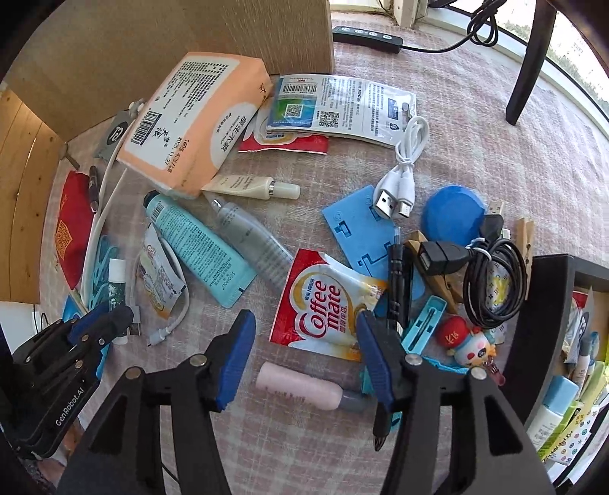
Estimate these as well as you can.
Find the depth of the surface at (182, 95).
15.1 centimetres

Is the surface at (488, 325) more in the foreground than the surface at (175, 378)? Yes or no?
no

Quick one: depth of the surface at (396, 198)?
15.1 centimetres

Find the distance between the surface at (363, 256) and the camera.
16.2 centimetres

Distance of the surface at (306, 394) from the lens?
15.1 centimetres

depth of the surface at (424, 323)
13.9 centimetres

